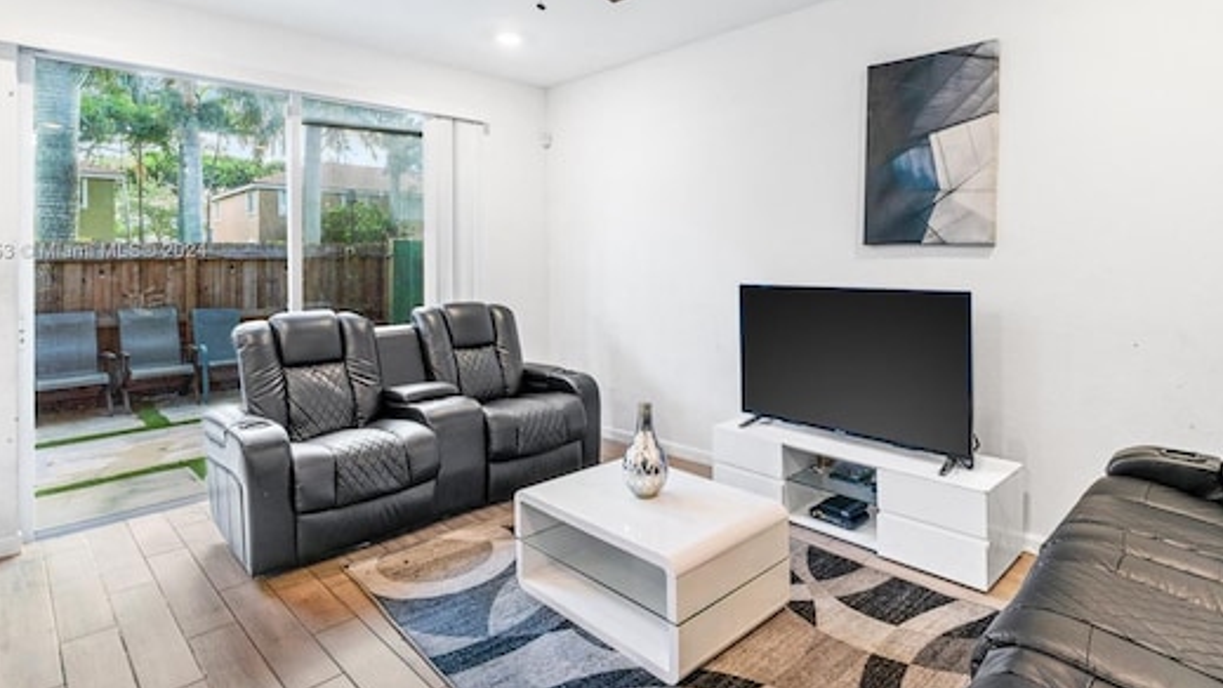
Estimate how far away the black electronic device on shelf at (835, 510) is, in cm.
306.6
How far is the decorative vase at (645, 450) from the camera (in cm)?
242.2
